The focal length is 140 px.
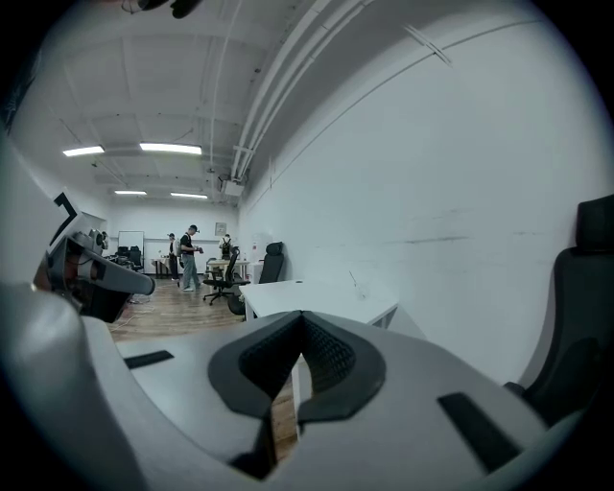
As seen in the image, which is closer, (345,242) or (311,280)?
(345,242)

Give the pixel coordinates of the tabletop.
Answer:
(307, 297)

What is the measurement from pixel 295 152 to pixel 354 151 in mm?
1011

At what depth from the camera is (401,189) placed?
0.65 meters

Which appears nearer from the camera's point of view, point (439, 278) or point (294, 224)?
point (439, 278)

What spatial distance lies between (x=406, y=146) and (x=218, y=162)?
4530mm

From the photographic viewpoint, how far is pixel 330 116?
3.592ft

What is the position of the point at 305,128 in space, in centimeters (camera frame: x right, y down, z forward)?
(-0.7, -135.2, 146.5)

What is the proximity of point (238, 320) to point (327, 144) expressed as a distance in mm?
2573

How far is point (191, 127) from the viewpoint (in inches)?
84.74

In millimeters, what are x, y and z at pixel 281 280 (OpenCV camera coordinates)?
(-328, 513, 1885)

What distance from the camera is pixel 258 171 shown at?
313.5cm

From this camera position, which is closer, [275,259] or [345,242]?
[345,242]

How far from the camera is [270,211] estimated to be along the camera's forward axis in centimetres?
236.2

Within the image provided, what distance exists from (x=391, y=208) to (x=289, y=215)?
1234mm

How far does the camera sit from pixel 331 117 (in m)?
1.08

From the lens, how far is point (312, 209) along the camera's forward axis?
1334mm

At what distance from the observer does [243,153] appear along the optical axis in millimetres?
2810
